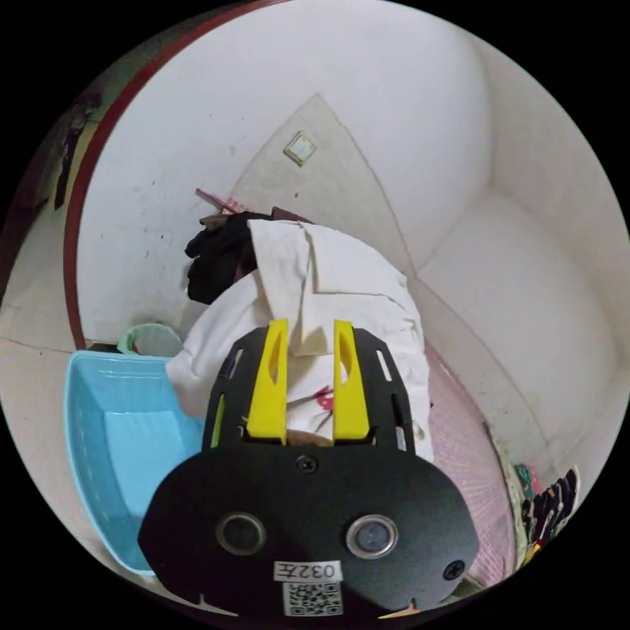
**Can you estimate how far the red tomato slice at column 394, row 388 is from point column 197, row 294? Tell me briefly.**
I don't see the red tomato slice anywhere in the frame.

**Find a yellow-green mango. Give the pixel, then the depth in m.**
There isn't a yellow-green mango in this view.

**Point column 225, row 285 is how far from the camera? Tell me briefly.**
I'd say 0.258 meters.

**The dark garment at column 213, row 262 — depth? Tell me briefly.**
0.263 meters, roughly.

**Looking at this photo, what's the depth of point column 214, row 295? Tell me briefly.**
Roughly 0.268 meters from the viewpoint.

